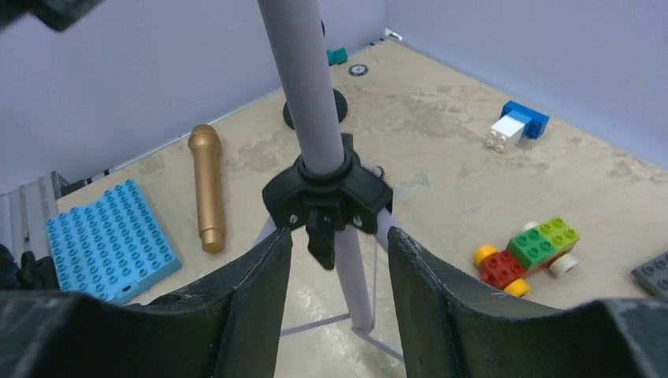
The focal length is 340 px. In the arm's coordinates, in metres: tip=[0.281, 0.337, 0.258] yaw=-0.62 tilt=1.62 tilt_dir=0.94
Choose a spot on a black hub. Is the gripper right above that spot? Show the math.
Black hub: pixel (327, 196)
Where the gripper would land: below the picture
Gap right in the picture ≈ -0.003 m
Gap up in the picture ≈ 0.023 m
Picture right, in the arm's axes = (cos(yaw), sin(yaw)) = (cos(-0.62), sin(-0.62)) = (0.814, -0.581)
Picture up, in the arm's axes = (-sin(yaw), cos(yaw)) = (0.581, 0.814)
Move = gap right * picture right + gap up * picture up = -0.003 * (0.814, -0.581) + 0.023 * (0.581, 0.814) = (0.011, 0.020) m
Goal = tip + move = (0.281, 0.337) + (0.011, 0.020) = (0.292, 0.357) m
Distance to move = sqrt(0.011^2 + 0.020^2) = 0.023 m
Lined up (within 0.02 m)? 0.023 >= 0.02, so no
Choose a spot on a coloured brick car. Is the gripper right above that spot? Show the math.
Coloured brick car: pixel (529, 256)
Where the gripper would land: below the picture
Gap right in the picture ≈ 0.172 m
Gap up in the picture ≈ 0.113 m
Picture right, in the arm's axes = (cos(yaw), sin(yaw)) = (cos(-0.62), sin(-0.62)) = (0.814, -0.581)
Picture up, in the arm's axes = (-sin(yaw), cos(yaw)) = (0.581, 0.814)
Move = gap right * picture right + gap up * picture up = 0.172 * (0.814, -0.581) + 0.113 * (0.581, 0.814) = (0.206, -0.008) m
Goal = tip + move = (0.281, 0.337) + (0.206, -0.008) = (0.487, 0.329) m
Distance to move = sqrt(0.206^2 + (-0.008)^2) = 0.206 m
Lined up (within 0.02 m)? 0.206 >= 0.02, so no
